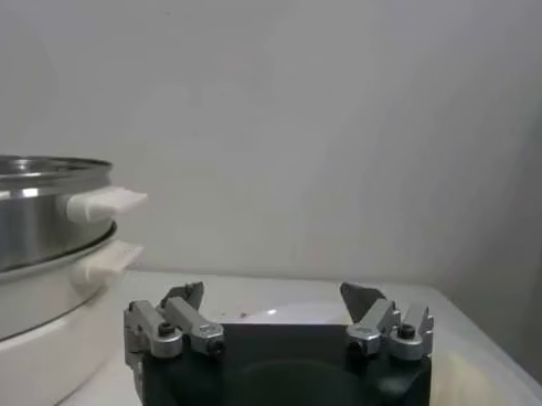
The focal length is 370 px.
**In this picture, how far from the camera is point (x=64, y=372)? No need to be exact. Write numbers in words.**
thirty-two centimetres

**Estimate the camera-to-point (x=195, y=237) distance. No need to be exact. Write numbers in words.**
sixty-seven centimetres

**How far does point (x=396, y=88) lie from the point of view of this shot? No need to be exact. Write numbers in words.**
sixty-one centimetres

